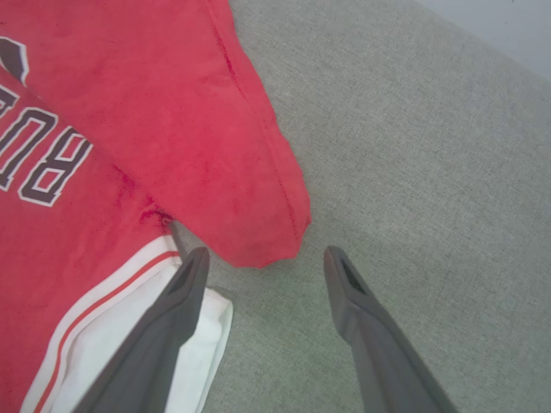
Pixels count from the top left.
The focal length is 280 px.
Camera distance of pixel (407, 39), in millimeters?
266 millimeters
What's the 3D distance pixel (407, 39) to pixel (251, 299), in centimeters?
26.8 centimeters
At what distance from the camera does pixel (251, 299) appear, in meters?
0.194 meters
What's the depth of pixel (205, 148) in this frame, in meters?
0.190 meters
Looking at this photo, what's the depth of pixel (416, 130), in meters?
0.240 meters
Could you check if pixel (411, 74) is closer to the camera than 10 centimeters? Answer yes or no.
no
